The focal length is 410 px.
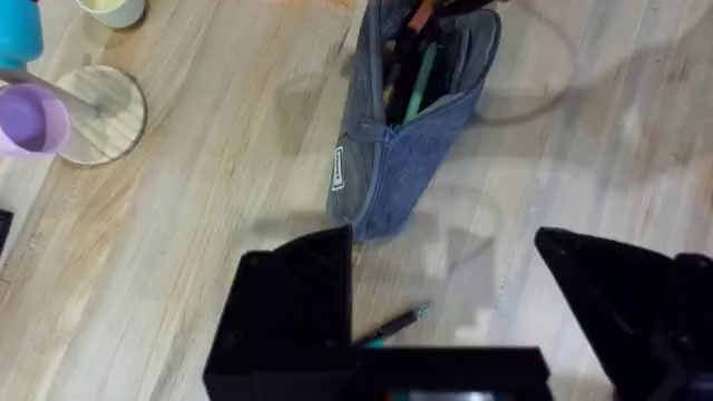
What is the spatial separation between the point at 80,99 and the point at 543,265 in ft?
1.52

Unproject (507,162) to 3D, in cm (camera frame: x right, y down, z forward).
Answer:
(15.2, -4.2, 40.1)

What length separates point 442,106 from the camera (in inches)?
12.83

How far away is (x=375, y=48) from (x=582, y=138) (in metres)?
0.23

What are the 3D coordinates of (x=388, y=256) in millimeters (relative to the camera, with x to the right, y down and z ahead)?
(34, 50, 391)

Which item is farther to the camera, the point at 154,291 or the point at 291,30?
the point at 291,30

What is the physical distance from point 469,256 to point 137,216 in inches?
12.80

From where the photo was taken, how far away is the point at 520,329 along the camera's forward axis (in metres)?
0.38

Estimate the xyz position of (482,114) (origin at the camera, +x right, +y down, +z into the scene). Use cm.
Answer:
(13.0, -9.1, 40.7)

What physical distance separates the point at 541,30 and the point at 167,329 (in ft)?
1.56

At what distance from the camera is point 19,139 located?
1.005 ft

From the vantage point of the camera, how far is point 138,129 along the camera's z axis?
399mm

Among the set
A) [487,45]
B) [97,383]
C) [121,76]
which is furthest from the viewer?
[121,76]

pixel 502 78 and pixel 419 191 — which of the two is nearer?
pixel 419 191

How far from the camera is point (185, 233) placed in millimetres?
395

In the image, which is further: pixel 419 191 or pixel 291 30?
pixel 291 30

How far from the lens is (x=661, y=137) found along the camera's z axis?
404 millimetres

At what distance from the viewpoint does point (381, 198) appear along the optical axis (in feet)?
1.11

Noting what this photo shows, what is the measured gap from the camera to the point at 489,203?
39.7 centimetres

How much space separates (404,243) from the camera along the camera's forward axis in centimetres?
39.2

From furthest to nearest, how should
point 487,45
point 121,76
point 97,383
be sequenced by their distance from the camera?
point 121,76, point 97,383, point 487,45

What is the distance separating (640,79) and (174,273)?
501 millimetres

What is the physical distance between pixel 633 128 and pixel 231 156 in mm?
402
